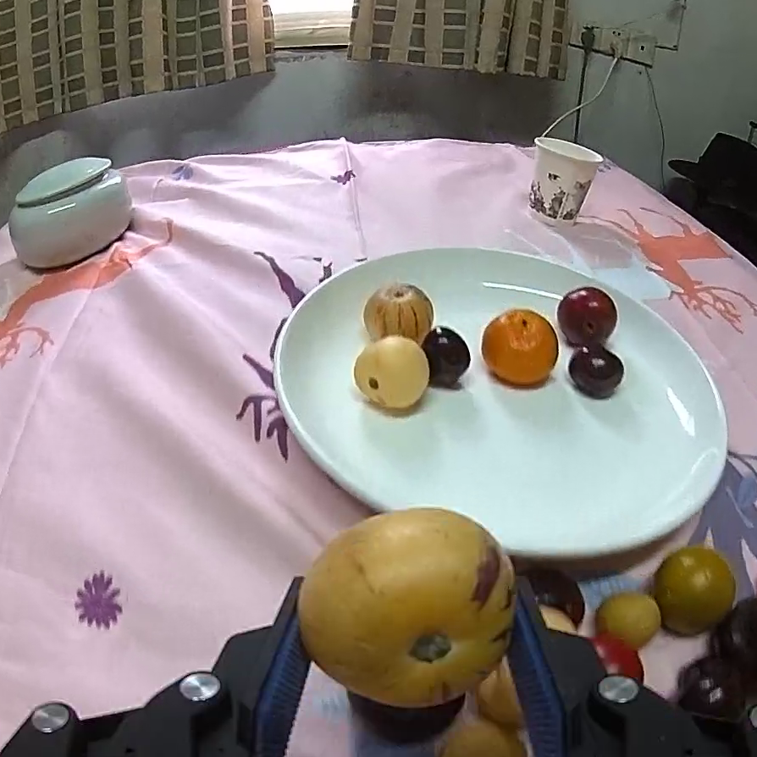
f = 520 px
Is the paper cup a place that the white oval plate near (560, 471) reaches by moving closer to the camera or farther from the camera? farther
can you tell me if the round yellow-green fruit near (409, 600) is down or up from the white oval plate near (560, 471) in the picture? down
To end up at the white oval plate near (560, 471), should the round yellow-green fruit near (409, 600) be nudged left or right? right
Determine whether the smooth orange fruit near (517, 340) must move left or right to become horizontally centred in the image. left
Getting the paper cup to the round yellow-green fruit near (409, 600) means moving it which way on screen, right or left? left
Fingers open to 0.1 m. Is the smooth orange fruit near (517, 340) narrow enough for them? Yes
